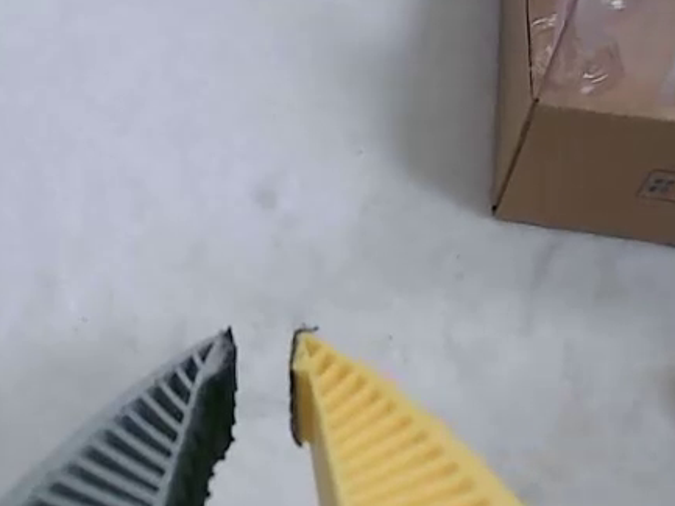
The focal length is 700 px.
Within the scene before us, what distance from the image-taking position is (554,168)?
200 millimetres

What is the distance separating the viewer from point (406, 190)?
228 mm

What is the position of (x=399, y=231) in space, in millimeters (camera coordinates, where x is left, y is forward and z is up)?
(-19, 219, 7)

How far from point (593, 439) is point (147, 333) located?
0.398ft

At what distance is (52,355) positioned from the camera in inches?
7.49

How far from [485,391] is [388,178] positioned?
74mm

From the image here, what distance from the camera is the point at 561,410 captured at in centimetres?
19.3

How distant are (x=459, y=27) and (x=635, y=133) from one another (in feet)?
0.34

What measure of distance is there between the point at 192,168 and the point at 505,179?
0.322 feet

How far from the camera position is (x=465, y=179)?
0.23m

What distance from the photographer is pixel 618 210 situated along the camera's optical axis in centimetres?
21.0

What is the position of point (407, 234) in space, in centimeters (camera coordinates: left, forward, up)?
(-2.2, 21.9, 0.6)

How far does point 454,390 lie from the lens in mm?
194

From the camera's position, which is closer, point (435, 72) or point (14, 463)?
point (14, 463)

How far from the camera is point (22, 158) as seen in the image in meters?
0.22

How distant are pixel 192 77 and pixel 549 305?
0.469 ft

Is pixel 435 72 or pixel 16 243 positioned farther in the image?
pixel 435 72

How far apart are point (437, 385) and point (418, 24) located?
14.5 cm

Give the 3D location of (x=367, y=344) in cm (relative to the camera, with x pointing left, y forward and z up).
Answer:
(-0.8, 19.8, -2.6)

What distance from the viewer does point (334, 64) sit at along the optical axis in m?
0.26

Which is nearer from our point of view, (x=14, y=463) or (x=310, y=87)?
(x=14, y=463)
